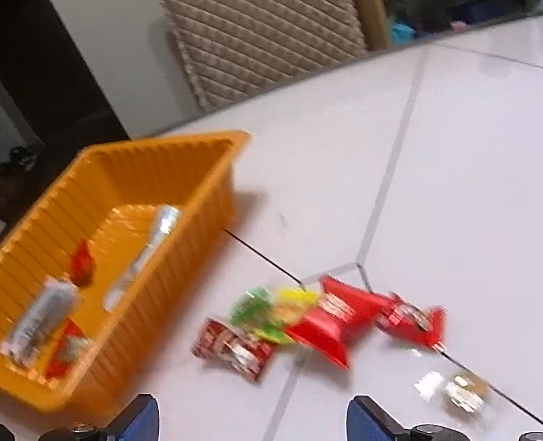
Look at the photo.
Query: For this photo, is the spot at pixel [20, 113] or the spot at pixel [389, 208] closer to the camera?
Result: The spot at pixel [389, 208] is closest.
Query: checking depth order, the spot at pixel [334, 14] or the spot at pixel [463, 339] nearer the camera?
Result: Closer: the spot at pixel [463, 339]
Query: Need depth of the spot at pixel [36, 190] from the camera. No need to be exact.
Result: It's 255 centimetres away.
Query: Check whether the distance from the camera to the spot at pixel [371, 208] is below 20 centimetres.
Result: no
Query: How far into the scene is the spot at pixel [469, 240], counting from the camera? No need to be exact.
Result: Roughly 34 centimetres.
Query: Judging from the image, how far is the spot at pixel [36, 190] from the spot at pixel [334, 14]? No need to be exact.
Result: Straight line: 205 centimetres.
